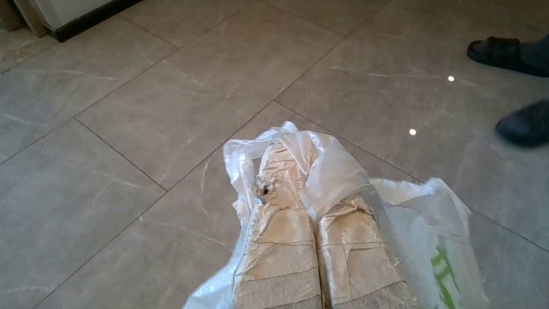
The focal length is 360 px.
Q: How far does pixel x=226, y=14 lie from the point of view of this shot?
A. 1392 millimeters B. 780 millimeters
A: A. 1392 millimeters
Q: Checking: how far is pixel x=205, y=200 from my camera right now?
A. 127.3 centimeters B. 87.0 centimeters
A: B. 87.0 centimeters
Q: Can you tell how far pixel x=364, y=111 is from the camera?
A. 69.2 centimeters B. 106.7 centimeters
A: B. 106.7 centimeters
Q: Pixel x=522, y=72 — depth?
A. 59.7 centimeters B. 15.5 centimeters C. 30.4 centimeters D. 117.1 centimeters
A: D. 117.1 centimeters
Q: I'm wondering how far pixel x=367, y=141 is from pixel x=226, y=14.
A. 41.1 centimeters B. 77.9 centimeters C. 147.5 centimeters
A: B. 77.9 centimeters
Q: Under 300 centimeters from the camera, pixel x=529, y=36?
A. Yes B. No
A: A. Yes
